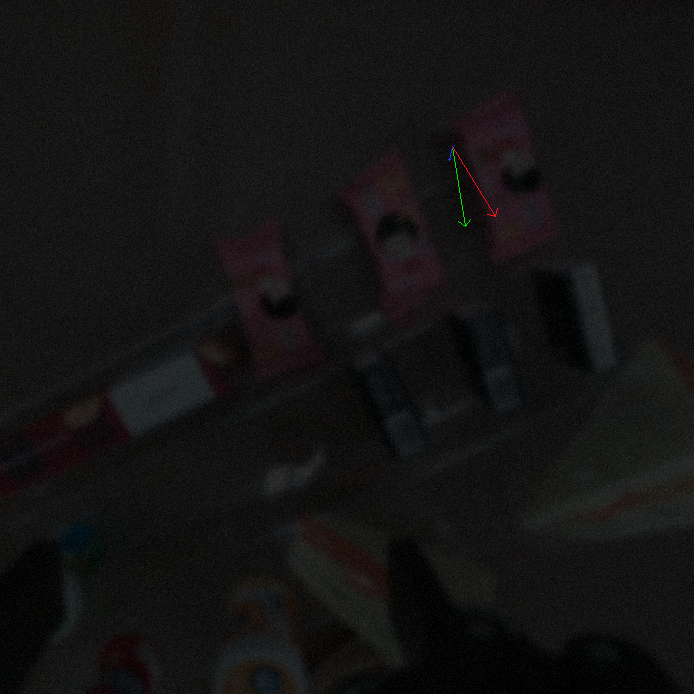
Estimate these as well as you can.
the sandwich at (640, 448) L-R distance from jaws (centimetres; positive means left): -22
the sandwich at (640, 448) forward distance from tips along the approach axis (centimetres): 16
